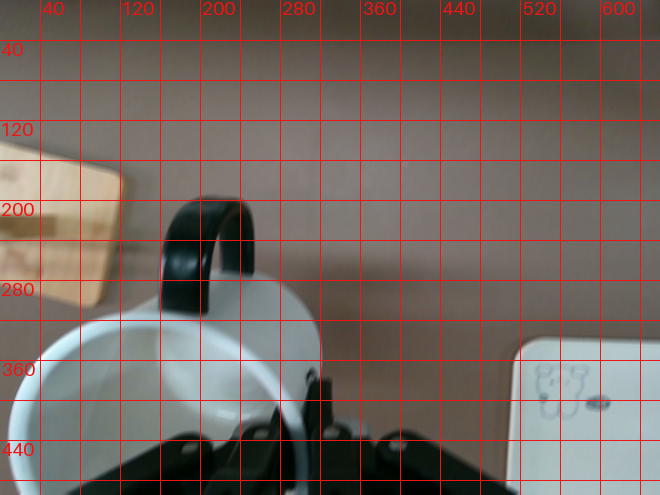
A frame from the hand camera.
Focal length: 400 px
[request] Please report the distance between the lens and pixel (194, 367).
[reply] 19.9 centimeters.
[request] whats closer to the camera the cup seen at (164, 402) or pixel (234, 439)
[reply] Pixel (234, 439).
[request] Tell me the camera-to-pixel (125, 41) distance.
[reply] 44.2 centimeters.
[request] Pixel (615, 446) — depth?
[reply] 46.4 centimeters.
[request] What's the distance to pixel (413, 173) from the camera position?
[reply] 44.5 centimeters.
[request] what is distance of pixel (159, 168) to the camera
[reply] 45.3 centimeters.
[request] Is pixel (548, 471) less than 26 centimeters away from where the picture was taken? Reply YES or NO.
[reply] NO.
